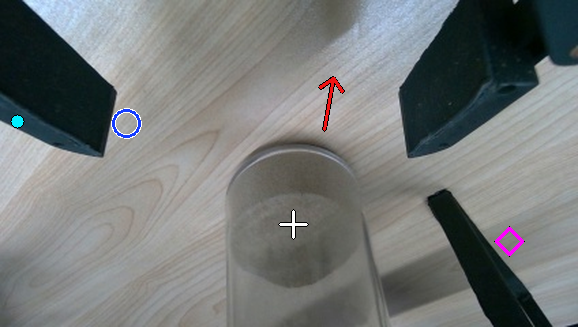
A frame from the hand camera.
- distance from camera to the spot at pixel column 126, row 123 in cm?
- Its depth is about 17.8 cm.
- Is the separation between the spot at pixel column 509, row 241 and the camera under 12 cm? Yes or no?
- no
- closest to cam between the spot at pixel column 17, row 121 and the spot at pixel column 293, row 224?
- The spot at pixel column 17, row 121 is in front.
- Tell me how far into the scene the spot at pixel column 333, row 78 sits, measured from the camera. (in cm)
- About 16.3 cm.
